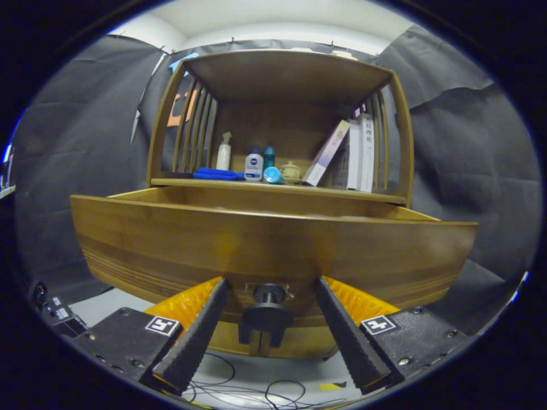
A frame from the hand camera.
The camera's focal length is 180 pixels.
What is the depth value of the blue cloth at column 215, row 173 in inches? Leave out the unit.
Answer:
19.5
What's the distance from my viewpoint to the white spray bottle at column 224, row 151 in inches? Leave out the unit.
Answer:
23.6
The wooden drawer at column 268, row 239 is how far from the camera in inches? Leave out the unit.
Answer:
5.4
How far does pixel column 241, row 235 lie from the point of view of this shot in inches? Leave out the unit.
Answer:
5.3
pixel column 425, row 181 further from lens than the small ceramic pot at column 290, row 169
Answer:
Yes
